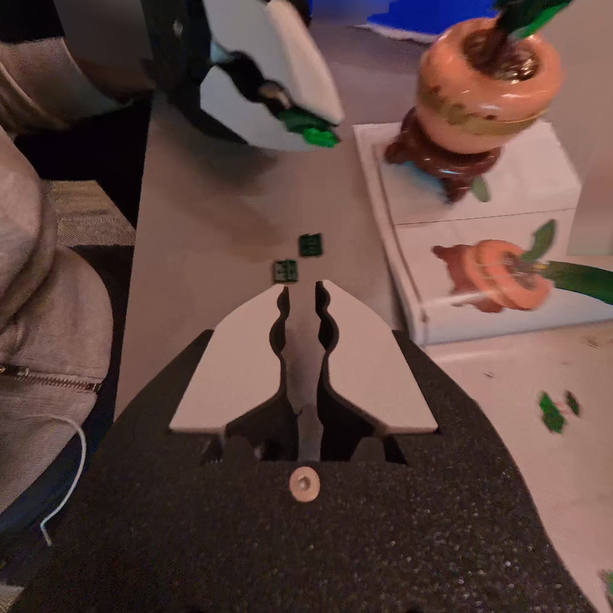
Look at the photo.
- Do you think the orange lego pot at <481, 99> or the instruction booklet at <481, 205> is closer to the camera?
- Closer: the orange lego pot
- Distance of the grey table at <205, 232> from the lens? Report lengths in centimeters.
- I'd say 19.2 cm.
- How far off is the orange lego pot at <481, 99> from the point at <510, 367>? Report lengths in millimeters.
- Approximately 159 mm.
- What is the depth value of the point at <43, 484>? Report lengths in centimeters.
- Close to 20.1 cm.
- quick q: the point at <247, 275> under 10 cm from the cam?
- No.
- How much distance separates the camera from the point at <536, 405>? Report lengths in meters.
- Roughly 0.158 m.
